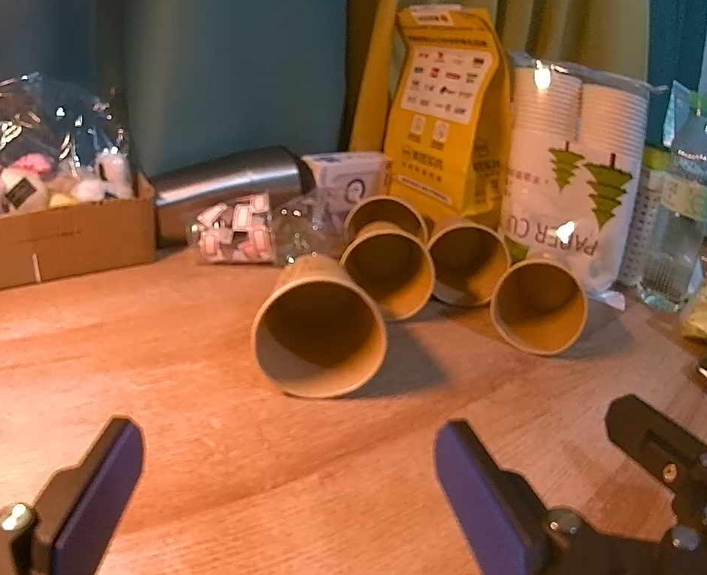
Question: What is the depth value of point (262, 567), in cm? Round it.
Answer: Roughly 15 centimetres from the viewpoint.

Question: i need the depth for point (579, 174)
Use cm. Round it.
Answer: It's about 40 centimetres away.

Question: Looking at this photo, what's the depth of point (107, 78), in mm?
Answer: Estimated at 384 millimetres.

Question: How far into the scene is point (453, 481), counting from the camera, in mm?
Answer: 104 millimetres or so.

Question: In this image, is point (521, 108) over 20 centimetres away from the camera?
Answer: yes

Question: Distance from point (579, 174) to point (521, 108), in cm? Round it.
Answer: Straight line: 9 centimetres.

